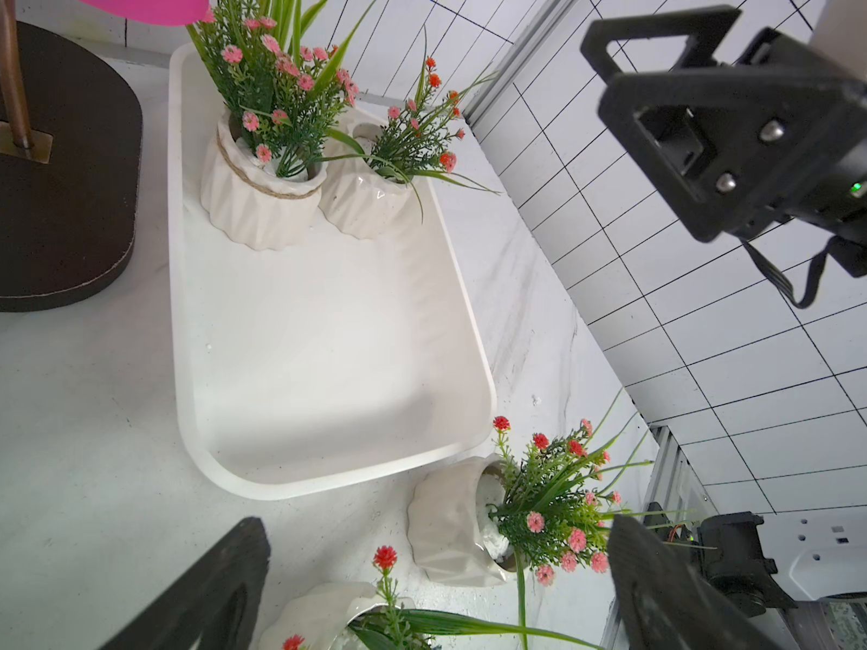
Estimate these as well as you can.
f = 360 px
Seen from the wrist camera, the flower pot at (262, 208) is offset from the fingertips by 13.3 cm left.
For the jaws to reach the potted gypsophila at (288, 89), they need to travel 9.3 cm left, 11.0 cm up and 22.2 cm forward.
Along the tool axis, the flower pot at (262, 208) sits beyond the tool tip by 24.0 cm.
